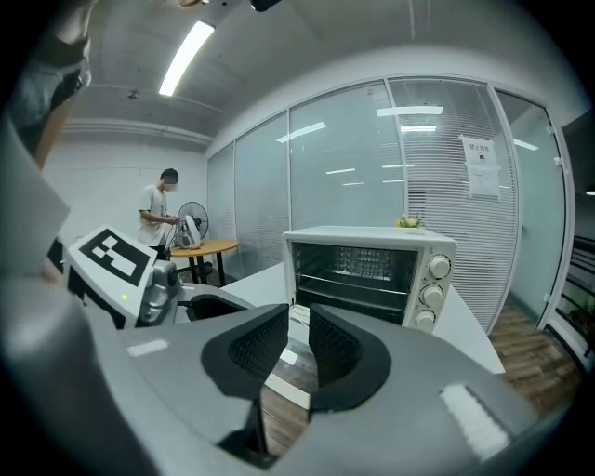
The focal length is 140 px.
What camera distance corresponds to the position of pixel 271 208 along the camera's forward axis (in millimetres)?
1647

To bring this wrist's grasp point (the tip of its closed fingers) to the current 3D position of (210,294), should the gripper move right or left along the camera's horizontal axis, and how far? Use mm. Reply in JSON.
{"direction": "left", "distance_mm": 99}

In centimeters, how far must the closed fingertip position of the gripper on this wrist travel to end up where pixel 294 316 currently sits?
34.4

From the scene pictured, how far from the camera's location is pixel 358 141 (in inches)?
40.49

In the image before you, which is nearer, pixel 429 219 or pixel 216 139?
pixel 429 219

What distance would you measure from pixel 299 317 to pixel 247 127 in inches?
95.60

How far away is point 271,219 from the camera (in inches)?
65.31

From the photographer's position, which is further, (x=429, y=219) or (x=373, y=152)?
(x=373, y=152)

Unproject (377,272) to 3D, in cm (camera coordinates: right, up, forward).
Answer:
(29.7, -14.2, 48.5)

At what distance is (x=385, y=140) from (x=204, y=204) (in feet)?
10.583

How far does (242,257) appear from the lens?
2.101 meters

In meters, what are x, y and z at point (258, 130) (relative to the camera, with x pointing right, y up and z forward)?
(-0.559, 1.440, 1.627)

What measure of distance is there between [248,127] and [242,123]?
0.278 meters

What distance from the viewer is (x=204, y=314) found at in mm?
137

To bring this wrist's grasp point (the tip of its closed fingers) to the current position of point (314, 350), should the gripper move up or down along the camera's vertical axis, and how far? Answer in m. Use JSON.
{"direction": "down", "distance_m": 0.037}

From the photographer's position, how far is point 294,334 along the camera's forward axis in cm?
33.6

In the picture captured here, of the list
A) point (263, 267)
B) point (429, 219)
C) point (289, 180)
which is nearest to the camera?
point (429, 219)

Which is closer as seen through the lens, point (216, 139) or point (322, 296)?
point (322, 296)

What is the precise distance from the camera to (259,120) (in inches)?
62.79

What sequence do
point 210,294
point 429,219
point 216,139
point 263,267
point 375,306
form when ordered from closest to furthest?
1. point 210,294
2. point 375,306
3. point 429,219
4. point 263,267
5. point 216,139

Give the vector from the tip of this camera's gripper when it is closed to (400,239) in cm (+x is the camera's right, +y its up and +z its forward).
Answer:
(20.9, 4.5, 14.1)

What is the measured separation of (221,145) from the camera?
217.8 cm

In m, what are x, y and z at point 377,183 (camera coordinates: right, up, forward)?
(0.628, 0.417, 1.007)

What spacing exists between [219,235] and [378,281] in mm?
2681

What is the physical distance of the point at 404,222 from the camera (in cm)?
75.8

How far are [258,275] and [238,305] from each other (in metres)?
0.606

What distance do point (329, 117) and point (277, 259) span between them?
1.655 meters
